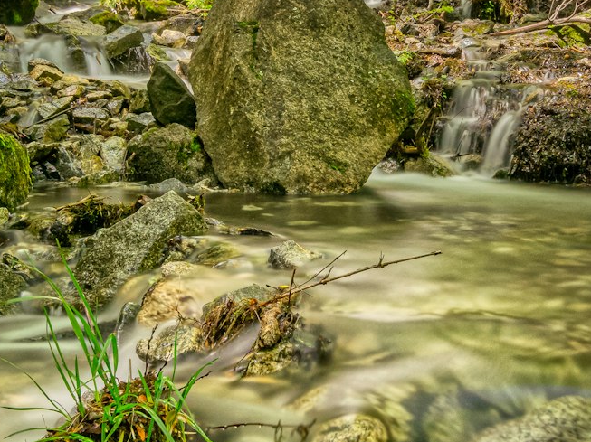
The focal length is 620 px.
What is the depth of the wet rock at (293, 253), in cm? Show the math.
Edge pixels: (269, 265), (311, 250)
Actual span ≈ 25.6 cm
Span in the image = √((311 - 269)² + (265 - 250)²) = 45 px
Depth = focal length × actual span / span in the image = 620 × 25.6 / 45 = 352.7 cm
